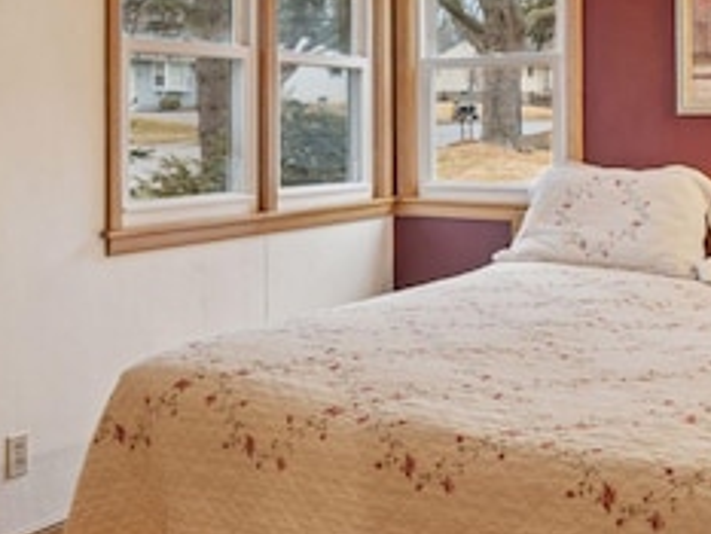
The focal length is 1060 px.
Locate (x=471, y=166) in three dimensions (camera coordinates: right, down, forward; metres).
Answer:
(0.48, -0.43, 4.42)

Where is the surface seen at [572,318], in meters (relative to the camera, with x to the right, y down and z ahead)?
(0.58, 0.13, 2.87)

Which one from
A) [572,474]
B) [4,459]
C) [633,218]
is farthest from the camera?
[633,218]

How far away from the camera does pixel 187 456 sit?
2246 millimetres

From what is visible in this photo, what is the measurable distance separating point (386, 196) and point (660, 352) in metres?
2.09

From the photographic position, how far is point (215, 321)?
143 inches

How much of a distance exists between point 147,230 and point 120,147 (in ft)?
0.91

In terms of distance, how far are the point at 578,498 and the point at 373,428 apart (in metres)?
0.41

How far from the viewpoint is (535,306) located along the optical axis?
3032 millimetres

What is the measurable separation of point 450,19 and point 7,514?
2575mm

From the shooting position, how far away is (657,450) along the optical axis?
1.79 metres

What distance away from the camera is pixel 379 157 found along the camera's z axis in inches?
174

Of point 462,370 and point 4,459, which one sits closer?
point 462,370

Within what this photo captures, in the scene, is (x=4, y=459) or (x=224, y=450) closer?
(x=224, y=450)

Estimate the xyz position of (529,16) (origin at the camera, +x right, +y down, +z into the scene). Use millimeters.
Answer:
(701, -1009, 4194)

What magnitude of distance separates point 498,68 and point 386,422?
258cm

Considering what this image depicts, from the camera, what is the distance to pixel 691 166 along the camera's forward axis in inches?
150

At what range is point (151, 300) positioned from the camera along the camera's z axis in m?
3.40

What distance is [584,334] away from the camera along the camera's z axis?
2.70 m

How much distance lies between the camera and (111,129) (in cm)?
318

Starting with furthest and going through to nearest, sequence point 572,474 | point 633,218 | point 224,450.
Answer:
point 633,218 → point 224,450 → point 572,474

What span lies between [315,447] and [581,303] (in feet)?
4.18

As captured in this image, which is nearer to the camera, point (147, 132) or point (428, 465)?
point (428, 465)
